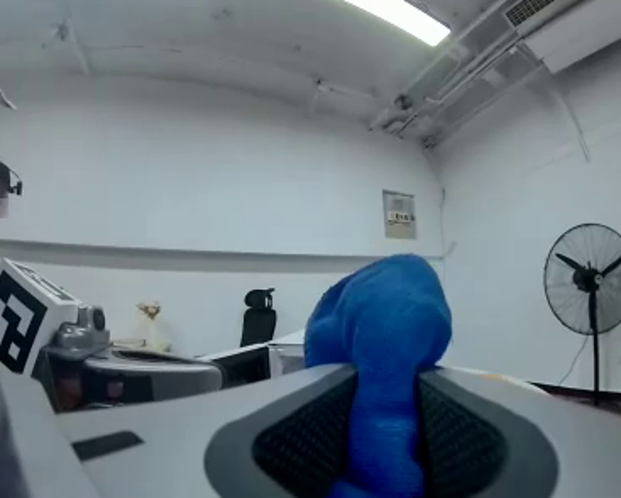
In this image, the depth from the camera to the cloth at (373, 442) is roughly 0.1 m.
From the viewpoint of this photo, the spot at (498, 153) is 2.1 m away.
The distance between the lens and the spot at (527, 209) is 1.8 m.
